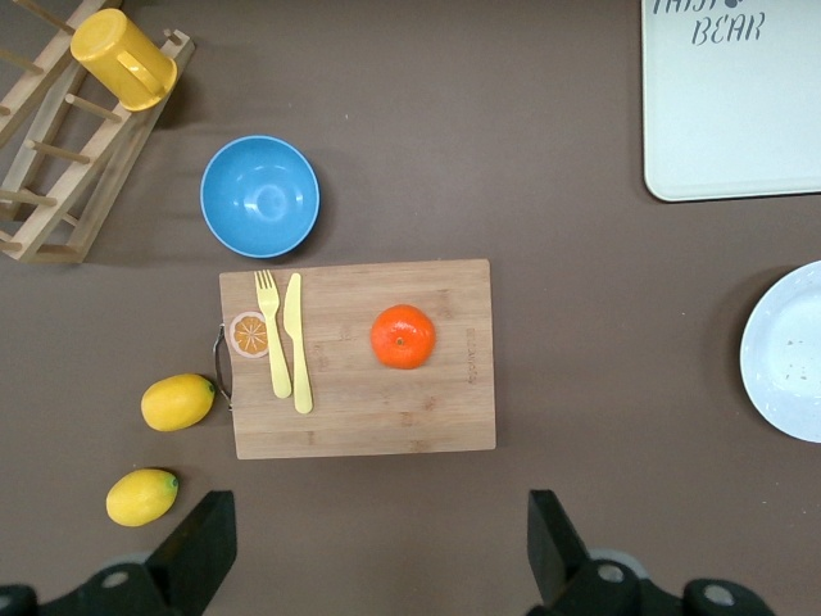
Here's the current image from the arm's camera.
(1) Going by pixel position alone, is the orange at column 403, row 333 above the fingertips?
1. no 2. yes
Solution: 2
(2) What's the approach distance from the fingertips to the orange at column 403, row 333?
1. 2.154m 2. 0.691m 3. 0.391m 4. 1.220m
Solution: 3
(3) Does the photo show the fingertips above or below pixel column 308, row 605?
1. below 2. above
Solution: 2
